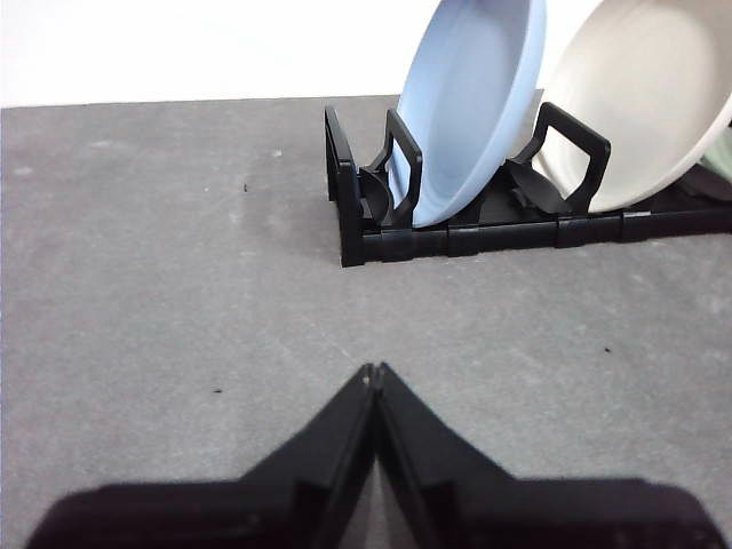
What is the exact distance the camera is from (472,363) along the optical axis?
29.1 centimetres

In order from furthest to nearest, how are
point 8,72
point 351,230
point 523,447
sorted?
point 8,72 > point 351,230 > point 523,447

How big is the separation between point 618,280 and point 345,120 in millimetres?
397

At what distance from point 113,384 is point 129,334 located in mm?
40

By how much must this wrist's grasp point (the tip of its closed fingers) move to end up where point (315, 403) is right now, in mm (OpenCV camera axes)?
(-31, 36, 143)

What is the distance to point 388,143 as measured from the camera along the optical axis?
45.6 cm

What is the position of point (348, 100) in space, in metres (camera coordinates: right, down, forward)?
(-0.036, -0.239, 0.708)

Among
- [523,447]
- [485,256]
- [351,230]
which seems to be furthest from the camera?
[485,256]

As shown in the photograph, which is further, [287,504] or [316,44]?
[316,44]

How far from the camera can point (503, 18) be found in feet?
1.220

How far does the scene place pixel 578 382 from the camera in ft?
0.918

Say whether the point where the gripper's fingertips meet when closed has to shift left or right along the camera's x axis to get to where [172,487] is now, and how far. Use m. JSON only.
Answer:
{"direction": "left", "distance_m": 0.023}

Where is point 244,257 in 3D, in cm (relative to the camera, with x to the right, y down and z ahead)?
(-9.5, -1.2, 37.7)

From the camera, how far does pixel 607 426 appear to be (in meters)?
0.256

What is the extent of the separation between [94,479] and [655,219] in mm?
400

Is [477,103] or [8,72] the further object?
[8,72]

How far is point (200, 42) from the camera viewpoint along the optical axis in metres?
0.662

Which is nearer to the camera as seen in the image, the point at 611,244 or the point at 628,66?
the point at 611,244

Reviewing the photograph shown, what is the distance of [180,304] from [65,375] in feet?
0.246

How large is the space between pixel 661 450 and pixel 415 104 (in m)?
0.325

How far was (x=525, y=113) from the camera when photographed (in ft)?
0.976

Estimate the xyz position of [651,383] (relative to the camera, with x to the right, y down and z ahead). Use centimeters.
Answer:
(14.8, 5.8, 27.9)

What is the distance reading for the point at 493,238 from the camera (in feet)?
1.256

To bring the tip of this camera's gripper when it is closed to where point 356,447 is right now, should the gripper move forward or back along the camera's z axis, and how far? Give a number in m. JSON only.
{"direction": "back", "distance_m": 0.030}

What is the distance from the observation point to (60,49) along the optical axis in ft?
2.091

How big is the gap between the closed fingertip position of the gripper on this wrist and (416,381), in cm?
16.0

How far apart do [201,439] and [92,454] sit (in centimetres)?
4.9
